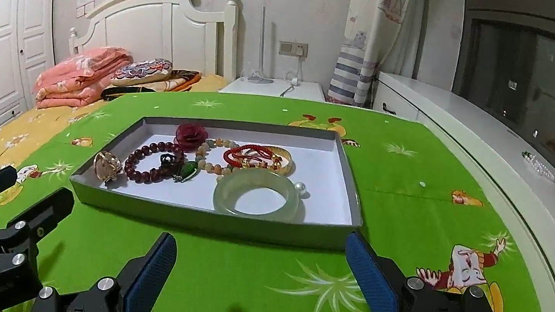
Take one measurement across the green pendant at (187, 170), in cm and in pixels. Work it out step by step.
True size ≈ 3.2 cm
Opposite edges: (177, 182), (196, 162)
Apparent size = sqrt((196 - 177)^2 + (182 - 162)^2) = 28 px
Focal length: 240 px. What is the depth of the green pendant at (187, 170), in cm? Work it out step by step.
Distance from the camera = focal length * true size / apparent size = 240 * 3.2 / 28 = 27.4 cm
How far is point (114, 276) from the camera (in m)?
0.15
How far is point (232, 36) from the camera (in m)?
1.26
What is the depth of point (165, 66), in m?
1.12
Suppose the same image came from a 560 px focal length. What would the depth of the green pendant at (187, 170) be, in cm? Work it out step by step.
Distance from the camera = focal length * true size / apparent size = 560 * 3.2 / 28 = 64.0 cm
